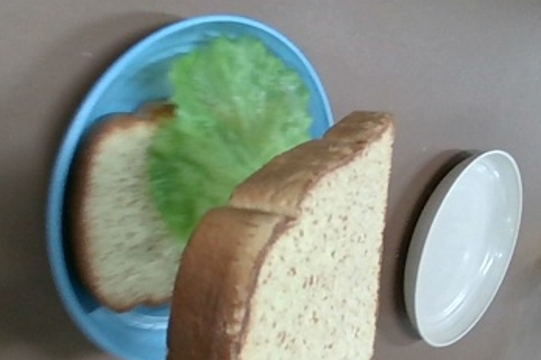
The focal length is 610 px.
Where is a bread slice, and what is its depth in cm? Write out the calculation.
Position in the image: (127, 254)
Opposite edges: (116, 116), (131, 307)
Apparent span = √((131 − 116)² + (307 − 116)²) = 192 px
Real span ≈ 10.2 cm
Depth = focal length × real span ÷ apparent span = 610 × 10.2 ÷ 192 = 32.4 cm
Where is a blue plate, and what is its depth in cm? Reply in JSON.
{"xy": [134, 335], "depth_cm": 34.2}
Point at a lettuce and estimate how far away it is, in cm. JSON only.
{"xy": [240, 103], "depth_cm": 32.1}
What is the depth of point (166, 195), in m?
0.310
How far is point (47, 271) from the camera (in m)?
0.309
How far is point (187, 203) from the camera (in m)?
0.314
